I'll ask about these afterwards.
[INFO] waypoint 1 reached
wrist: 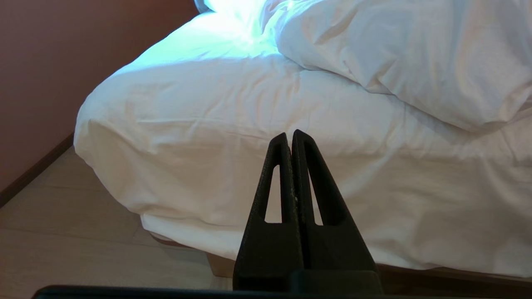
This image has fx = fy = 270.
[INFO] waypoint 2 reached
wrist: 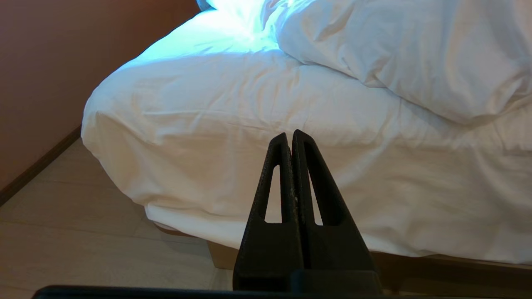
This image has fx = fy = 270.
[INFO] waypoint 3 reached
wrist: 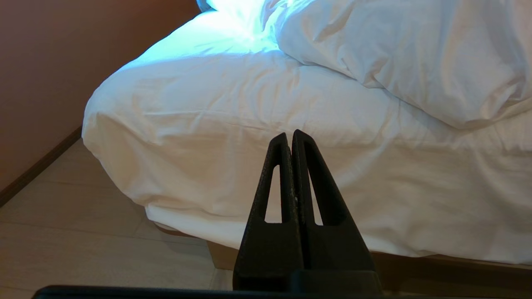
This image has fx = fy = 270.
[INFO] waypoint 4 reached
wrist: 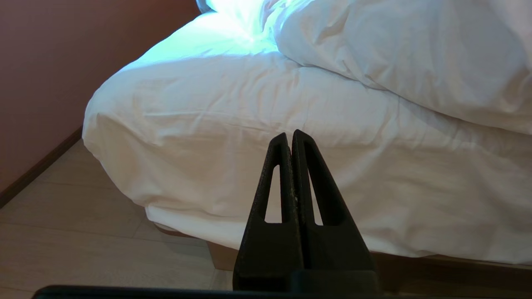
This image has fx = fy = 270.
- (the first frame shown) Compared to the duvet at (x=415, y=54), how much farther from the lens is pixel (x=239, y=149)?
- Around 6.7 cm.
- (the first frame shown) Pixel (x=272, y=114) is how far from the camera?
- Around 40.3 cm.
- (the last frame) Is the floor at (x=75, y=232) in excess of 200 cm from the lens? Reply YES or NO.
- NO.
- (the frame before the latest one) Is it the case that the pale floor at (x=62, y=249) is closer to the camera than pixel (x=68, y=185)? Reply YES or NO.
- YES.
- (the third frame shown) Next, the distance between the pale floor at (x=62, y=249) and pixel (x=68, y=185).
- Around 30.7 cm.
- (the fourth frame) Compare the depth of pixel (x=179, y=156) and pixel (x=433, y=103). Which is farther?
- Pixel (x=179, y=156).
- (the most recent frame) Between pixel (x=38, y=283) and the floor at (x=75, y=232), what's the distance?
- Around 17.0 cm.
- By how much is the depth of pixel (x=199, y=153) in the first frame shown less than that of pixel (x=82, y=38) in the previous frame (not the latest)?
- 90.7 cm.
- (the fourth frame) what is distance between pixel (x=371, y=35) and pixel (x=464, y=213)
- Around 31.2 cm.
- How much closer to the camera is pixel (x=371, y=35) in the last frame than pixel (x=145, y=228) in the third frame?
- 50.9 cm.
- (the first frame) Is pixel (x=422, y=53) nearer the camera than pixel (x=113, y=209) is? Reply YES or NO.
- YES.
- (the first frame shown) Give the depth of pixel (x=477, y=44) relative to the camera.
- Around 31.2 cm.
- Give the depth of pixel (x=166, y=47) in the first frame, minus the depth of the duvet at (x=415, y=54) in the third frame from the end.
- 24.5 cm.
